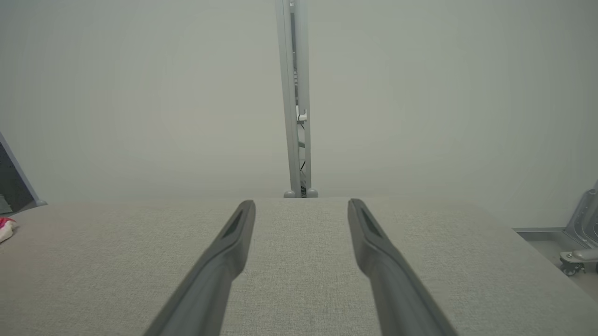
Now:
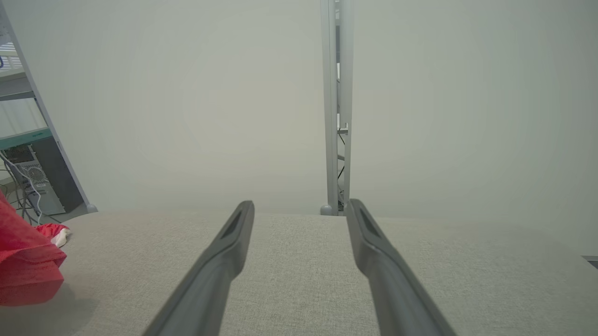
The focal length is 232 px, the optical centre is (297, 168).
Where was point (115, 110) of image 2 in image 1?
[62, 97]
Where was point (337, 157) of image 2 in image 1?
[298, 145]
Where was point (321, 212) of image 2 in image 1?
[285, 195]
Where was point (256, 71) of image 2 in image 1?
[214, 57]
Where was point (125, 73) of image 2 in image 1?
[72, 57]
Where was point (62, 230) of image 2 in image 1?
[7, 223]
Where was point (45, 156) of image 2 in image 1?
out of view
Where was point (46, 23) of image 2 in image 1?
out of view
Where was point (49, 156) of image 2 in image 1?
out of view
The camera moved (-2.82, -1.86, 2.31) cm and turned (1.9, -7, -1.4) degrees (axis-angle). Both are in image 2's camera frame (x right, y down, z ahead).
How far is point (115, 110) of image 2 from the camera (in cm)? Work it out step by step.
In image 1: (62, 97)
Lens distortion: too large to triangulate
Estimated depth ≈ 73.8 cm
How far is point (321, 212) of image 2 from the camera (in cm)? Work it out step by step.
In image 1: (285, 195)
Lens distortion: small
Without the rotation = (285, 195) rotated by (-1.9, 7, 1.4) degrees = (313, 203)
Disparity in y = 203 − 212 = -9 px, too small to triangulate
Estimated depth ≈ 76.7 cm
